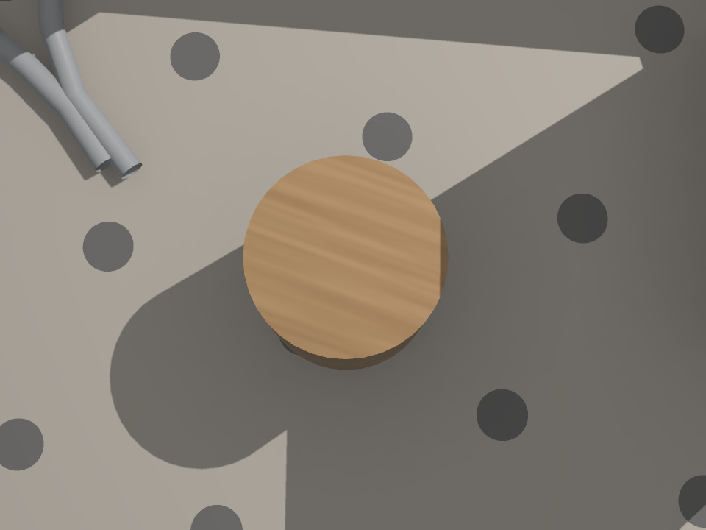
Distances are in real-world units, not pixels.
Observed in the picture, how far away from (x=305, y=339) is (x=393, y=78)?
0.308 ft

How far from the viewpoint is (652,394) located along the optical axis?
1.069 ft

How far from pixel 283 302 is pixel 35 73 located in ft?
0.347

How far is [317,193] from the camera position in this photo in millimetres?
278

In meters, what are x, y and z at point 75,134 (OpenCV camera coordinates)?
(-0.073, -0.034, 0.328)

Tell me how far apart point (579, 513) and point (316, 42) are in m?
0.143

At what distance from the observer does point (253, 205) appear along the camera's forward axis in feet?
1.089

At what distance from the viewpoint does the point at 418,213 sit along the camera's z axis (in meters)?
0.278

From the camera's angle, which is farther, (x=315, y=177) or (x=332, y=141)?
(x=332, y=141)

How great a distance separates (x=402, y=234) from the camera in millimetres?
277

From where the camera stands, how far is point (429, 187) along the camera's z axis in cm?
33.3

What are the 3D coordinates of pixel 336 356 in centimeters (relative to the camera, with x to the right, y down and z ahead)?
(-0.4, 2.0, 27.4)

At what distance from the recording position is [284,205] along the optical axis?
278 millimetres

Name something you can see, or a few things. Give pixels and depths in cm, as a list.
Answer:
- cylinder (346,260): 27.6 cm

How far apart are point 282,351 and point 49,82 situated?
0.309ft

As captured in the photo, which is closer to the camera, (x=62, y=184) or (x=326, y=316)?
(x=326, y=316)

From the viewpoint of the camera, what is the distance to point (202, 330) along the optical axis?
328mm

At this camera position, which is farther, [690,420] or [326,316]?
[690,420]
